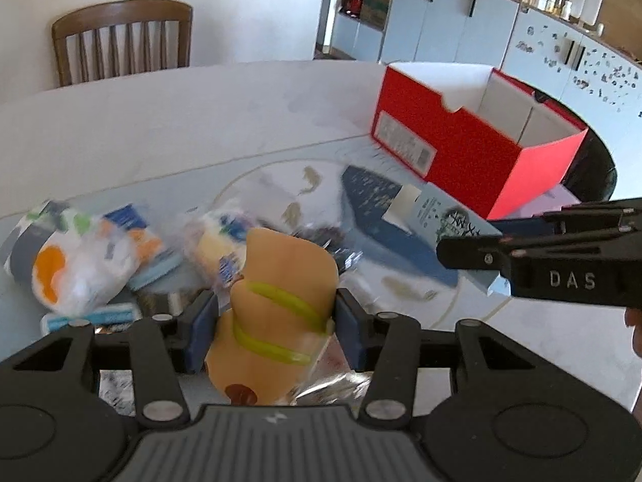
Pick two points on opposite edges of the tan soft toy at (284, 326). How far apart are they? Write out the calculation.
Actual span ≈ 3.9 cm
Edges: (229, 308), (326, 341)
Span in the image = √((326 − 229)² + (341 − 308)²) = 102 px
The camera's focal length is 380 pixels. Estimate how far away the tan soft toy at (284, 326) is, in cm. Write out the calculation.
Depth = focal length × actual span / span in the image = 380 × 3.9 / 102 = 14.5 cm
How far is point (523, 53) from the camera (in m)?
1.67
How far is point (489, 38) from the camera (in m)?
1.82
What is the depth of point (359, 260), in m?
0.33
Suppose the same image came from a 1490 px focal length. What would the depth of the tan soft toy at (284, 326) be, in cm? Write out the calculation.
Depth = focal length × actual span / span in the image = 1490 × 3.9 / 102 = 57.0 cm
